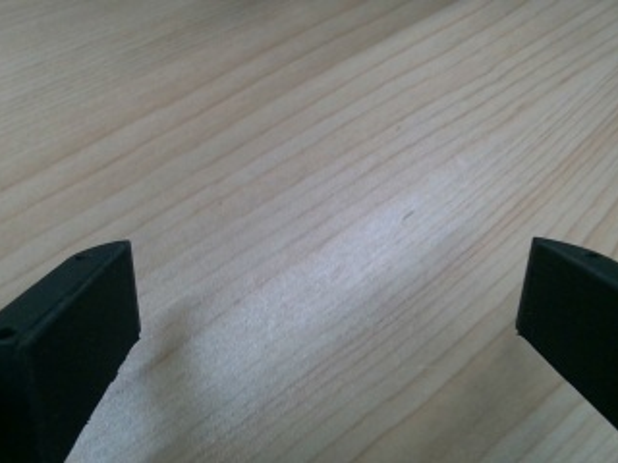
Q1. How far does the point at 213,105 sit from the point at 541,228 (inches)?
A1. About 5.3 in apart.

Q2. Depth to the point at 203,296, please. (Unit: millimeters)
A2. I'd say 134 mm.

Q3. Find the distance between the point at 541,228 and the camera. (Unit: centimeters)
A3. Roughly 15.7 cm.

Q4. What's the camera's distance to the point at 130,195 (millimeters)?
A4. That's 147 mm.

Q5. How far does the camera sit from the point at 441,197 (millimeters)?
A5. Its depth is about 159 mm.

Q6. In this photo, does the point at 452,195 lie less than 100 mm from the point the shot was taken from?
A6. Nope

